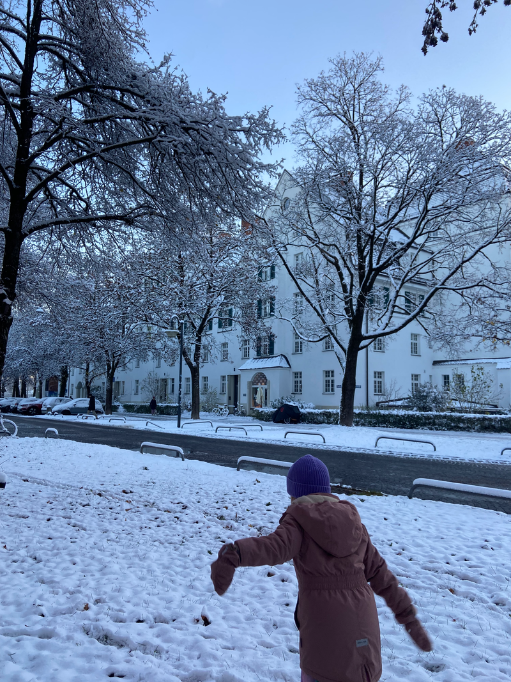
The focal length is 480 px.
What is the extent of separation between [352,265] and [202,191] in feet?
53.3

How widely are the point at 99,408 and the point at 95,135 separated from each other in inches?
1374

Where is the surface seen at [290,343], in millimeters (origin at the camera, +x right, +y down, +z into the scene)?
(2746, 202, 38125)

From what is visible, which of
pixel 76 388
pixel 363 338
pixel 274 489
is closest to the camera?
pixel 274 489

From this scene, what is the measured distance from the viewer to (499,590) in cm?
431

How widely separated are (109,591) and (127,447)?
12.8m

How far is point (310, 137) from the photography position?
2136 centimetres

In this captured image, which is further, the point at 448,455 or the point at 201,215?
the point at 448,455

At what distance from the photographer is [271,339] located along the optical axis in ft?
123

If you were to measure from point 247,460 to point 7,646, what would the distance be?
7405 millimetres

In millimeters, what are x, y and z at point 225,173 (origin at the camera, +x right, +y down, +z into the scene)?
(-524, -2892, 8352)

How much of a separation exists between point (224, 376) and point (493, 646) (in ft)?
133

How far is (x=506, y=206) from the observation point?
20344 millimetres

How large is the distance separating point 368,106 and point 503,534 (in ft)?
64.5

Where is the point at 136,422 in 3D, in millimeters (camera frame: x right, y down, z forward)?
(-7364, 5054, 29875)

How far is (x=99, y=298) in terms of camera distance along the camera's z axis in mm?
29984

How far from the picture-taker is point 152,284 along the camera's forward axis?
26859 millimetres

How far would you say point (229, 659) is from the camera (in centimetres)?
310

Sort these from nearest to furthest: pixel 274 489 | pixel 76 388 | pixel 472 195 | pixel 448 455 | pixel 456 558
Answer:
1. pixel 456 558
2. pixel 274 489
3. pixel 448 455
4. pixel 472 195
5. pixel 76 388

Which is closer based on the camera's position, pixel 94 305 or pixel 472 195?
pixel 472 195

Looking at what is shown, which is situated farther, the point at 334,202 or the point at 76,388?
the point at 76,388

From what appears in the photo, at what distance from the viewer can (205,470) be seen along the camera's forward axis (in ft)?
35.5

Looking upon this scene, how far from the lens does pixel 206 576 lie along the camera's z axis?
4578 mm
